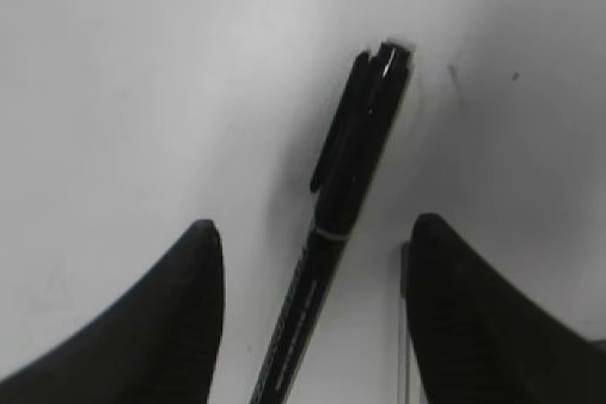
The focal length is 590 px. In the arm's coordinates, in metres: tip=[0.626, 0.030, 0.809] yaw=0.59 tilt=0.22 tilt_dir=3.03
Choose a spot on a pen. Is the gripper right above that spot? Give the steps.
Pen: at (332, 236)
Spot straight below the gripper: (327, 230)
Error right in the image ~ 0.001 m
Error up in the image ~ -0.002 m
Image right, in the arm's axes = (cos(yaw), sin(yaw)) = (cos(0.59), sin(0.59)) = (0.831, 0.556)
Image up, in the arm's axes = (-sin(yaw), cos(yaw)) = (-0.556, 0.831)
Move = error right * image right + error up * image up = 0.001 * (0.831, 0.556) + (-0.002) * (-0.556, 0.831) = (0.002, -0.001) m
New position = tip + move = (0.626, 0.030) + (0.002, -0.001) = (0.628, 0.029) m
Length of the move = sqrt(0.002**2 + (-0.001)**2) = 0.002 m
Lined up (within 0.02 m)? 0.002 < 0.02, so yes
